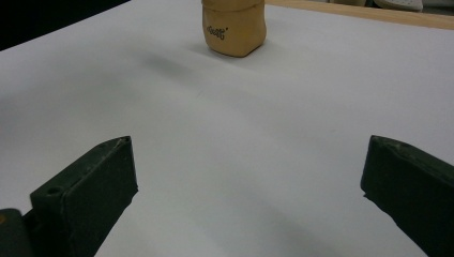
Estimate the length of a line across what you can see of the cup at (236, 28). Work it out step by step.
Actual size ≈ 8.1 cm
Edges: (202, 28), (266, 28)
Apparent size = 266 − 202 = 64 px
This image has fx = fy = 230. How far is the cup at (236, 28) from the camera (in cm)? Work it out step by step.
Depth = focal length × actual size ÷ apparent size = 230 × 8.1 ÷ 64 = 29.1 cm
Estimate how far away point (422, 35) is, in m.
0.273
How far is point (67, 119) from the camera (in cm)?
26.2
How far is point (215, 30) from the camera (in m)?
0.285
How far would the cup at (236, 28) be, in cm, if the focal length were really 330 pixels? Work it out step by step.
Depth = focal length × actual size ÷ apparent size = 330 × 8.1 ÷ 64 = 41.8 cm
